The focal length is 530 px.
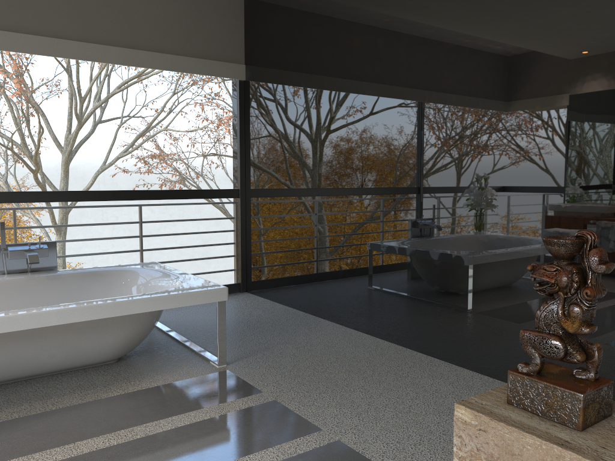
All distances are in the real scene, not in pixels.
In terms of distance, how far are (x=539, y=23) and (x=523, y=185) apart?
856mm

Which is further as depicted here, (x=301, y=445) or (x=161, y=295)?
(x=161, y=295)

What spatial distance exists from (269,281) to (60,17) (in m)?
2.92

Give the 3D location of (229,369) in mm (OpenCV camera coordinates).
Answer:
(-487, 896, 3307)

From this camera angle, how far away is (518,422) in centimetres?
104

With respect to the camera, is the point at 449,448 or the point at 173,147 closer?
the point at 449,448

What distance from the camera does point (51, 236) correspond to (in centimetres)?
589

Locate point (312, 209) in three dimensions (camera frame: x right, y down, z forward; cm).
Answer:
(4, -13, 455)

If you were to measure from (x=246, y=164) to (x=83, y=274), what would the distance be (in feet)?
6.85

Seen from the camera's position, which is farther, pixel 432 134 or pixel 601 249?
pixel 432 134

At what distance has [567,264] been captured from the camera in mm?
1059

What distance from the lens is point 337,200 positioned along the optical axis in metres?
4.27

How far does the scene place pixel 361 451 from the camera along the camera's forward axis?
2.30m

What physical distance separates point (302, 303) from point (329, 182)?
45.0 inches

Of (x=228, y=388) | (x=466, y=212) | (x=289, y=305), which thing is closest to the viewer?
(x=228, y=388)

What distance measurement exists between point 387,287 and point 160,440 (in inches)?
77.6

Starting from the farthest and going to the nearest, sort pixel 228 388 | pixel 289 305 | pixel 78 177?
pixel 78 177
pixel 289 305
pixel 228 388

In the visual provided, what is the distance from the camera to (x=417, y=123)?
11.6ft

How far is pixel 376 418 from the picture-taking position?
8.62 feet

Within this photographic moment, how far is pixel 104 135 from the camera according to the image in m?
6.36

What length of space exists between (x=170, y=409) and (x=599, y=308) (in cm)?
221

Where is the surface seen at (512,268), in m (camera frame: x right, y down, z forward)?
(1.16, 0.24, 3.01)

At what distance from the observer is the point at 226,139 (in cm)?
765
